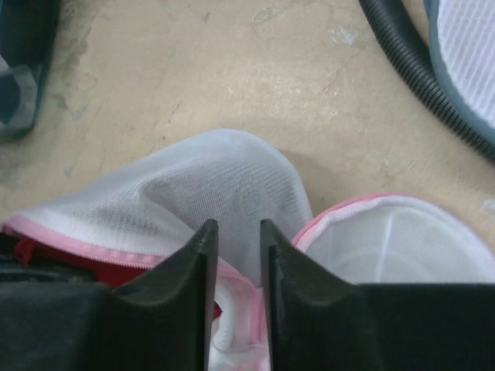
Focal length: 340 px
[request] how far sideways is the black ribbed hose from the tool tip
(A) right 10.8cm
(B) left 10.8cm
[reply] A
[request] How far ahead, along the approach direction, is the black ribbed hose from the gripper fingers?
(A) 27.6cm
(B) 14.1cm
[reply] B
